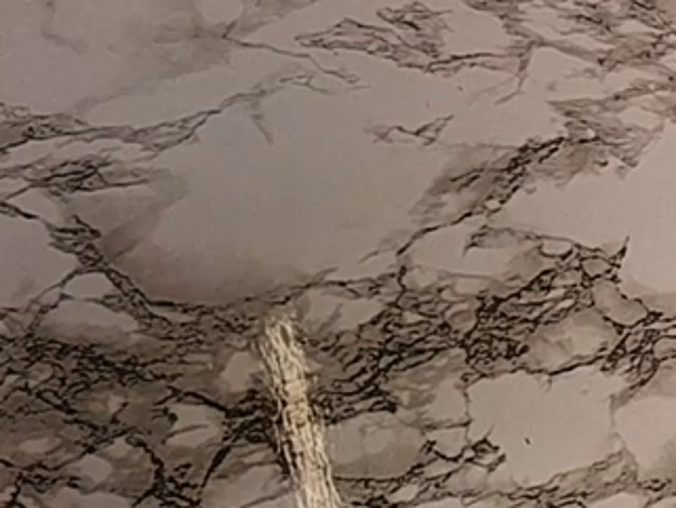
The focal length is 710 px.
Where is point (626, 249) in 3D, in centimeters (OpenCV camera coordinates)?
(11.9, -0.2, 27.8)

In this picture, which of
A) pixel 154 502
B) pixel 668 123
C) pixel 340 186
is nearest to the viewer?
pixel 154 502

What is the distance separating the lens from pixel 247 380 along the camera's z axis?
23.4 cm

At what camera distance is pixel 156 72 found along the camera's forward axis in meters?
0.28

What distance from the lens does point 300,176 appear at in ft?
0.89

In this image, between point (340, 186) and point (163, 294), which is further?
point (340, 186)

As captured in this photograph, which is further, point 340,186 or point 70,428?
point 340,186

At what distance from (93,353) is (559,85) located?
0.23m

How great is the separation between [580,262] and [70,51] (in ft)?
0.75

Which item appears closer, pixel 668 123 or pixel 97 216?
pixel 97 216

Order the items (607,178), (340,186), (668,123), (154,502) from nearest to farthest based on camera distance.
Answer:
(154,502)
(340,186)
(607,178)
(668,123)

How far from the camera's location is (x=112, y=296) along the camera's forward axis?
0.787 feet

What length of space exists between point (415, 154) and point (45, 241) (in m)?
0.15

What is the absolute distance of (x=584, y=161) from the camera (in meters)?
0.29

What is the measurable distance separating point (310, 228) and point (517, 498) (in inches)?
4.78

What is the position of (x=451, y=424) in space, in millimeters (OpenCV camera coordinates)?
(39, 58, 237)

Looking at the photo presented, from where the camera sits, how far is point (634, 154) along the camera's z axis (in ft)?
0.99

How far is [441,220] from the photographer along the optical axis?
0.888ft

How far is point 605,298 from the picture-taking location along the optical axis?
0.27 metres

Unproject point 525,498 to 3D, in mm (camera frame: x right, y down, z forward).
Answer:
(64, 84, 229)

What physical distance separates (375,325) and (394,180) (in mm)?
61

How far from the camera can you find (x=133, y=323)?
23.7 centimetres

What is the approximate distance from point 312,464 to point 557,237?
132 mm
